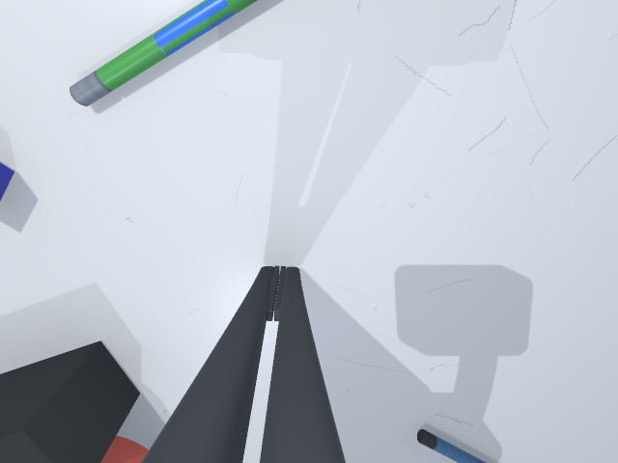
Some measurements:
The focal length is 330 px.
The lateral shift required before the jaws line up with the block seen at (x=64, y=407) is 90 millimeters left.
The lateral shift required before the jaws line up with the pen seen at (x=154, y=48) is 40 millimeters left.
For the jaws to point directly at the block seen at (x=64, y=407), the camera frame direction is down.
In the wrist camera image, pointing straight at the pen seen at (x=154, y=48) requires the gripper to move up.
